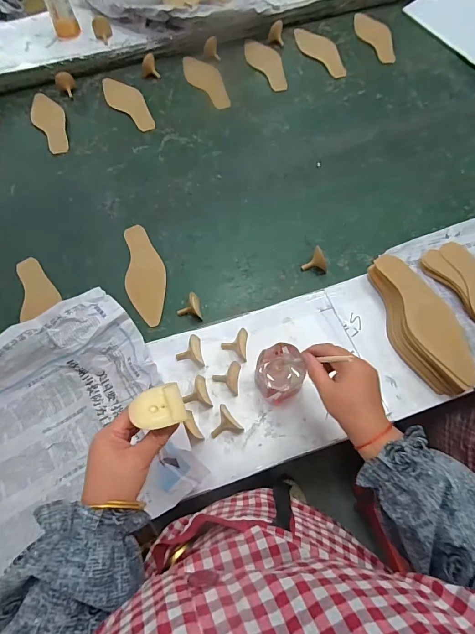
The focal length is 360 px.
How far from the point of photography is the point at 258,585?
25.5 centimetres

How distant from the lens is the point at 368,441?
1.257ft

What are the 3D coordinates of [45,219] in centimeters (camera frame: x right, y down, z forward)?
(-41.8, -21.2, 78.4)

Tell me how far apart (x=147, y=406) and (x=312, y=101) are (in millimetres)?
919

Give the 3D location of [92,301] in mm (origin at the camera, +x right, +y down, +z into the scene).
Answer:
(-233, -25, 580)

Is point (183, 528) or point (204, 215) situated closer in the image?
point (183, 528)

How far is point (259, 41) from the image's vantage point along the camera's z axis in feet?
3.468

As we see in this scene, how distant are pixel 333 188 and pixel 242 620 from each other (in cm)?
78.0

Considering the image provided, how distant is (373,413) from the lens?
0.389 metres

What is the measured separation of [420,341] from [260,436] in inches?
11.38

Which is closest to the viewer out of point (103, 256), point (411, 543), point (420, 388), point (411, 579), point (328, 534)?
point (411, 579)

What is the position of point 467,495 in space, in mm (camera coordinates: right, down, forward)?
(215, 167, 337)

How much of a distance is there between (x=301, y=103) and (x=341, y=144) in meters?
0.179

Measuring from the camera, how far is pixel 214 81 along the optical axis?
3.252 feet

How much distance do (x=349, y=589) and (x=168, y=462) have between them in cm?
30.3

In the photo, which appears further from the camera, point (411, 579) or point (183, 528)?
point (183, 528)

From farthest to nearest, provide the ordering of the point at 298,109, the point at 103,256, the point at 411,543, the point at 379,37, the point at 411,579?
the point at 379,37 → the point at 298,109 → the point at 103,256 → the point at 411,543 → the point at 411,579

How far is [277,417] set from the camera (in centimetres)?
55.8

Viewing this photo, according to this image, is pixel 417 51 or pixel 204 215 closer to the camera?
pixel 204 215

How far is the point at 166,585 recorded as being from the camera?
27.7 cm

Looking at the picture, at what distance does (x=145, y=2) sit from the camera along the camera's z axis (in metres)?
1.024

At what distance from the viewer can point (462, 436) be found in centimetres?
64.1

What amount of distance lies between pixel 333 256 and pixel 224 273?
223mm
